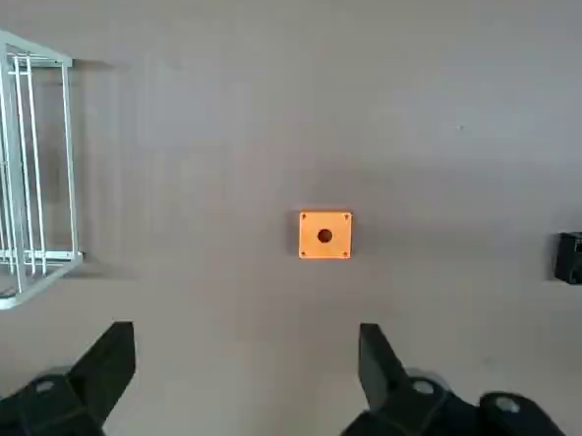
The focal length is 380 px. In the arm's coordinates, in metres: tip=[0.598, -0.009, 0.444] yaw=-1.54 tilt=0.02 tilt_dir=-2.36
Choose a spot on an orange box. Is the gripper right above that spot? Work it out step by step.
Orange box: pixel (324, 230)
Where the gripper would land: (264, 197)
Error right in the image ≈ 0.092 m
Error up in the image ≈ -0.049 m
Image right, in the arm's axes = (cos(yaw), sin(yaw)) = (cos(-1.54), sin(-1.54)) = (0.031, -1.000)
Image up, in the arm's axes = (-sin(yaw), cos(yaw)) = (1.000, 0.031)
Move = error right · image right + error up · image up = 0.092 · (0.031, -1.000) + (-0.049) · (1.000, 0.031) = (-0.046, -0.094) m
Target = tip + move = (0.598, -0.009) + (-0.046, -0.094) = (0.552, -0.103) m
Distance to move = √((-0.046)² + (-0.094)²) = 0.105 m
Lined up (within 0.02 m)? 0.105 ≥ 0.02, so no
